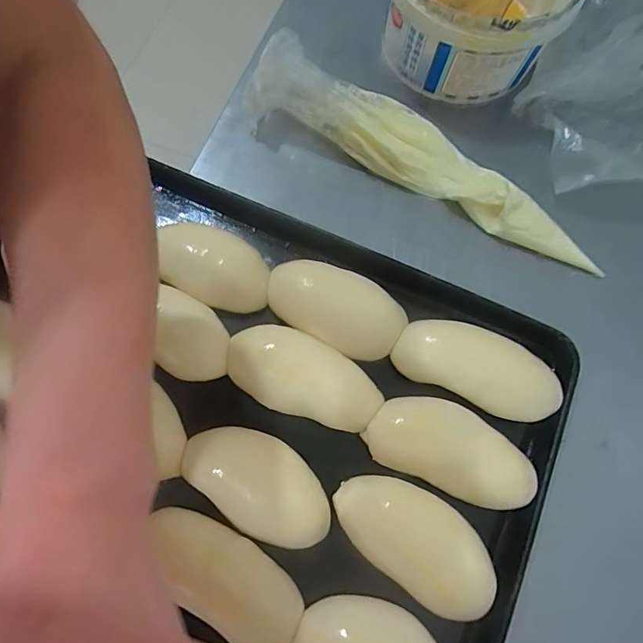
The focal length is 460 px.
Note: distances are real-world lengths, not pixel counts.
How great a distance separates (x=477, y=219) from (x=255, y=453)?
0.337 metres

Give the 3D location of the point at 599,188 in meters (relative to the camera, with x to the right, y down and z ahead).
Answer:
(0.287, -0.138, 0.499)

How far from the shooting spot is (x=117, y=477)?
174mm

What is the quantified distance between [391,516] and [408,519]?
0.56 inches

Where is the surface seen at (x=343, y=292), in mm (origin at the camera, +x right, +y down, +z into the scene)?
(20, -28, 443)

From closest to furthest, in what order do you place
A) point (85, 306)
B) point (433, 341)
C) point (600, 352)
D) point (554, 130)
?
point (85, 306) < point (433, 341) < point (600, 352) < point (554, 130)

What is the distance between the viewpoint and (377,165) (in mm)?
511

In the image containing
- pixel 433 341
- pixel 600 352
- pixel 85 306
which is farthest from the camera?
pixel 600 352

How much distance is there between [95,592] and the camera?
0.492 feet

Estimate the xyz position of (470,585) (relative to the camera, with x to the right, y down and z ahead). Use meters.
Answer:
(0.120, 0.214, 0.375)

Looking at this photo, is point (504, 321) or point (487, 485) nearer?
point (487, 485)

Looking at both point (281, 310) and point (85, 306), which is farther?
point (281, 310)

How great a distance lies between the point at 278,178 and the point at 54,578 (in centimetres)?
45.2

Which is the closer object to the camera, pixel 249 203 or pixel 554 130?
pixel 249 203

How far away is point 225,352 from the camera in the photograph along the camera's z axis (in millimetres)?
425

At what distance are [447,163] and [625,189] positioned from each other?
0.180 m

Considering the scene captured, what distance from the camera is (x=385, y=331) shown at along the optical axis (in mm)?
441

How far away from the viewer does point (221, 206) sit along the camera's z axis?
485 millimetres

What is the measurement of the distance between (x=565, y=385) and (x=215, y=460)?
1.078 ft

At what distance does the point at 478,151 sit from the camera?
1.796ft

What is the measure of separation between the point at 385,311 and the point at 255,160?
241 millimetres

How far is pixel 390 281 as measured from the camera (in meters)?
0.462

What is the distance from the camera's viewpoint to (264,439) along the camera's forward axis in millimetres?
405
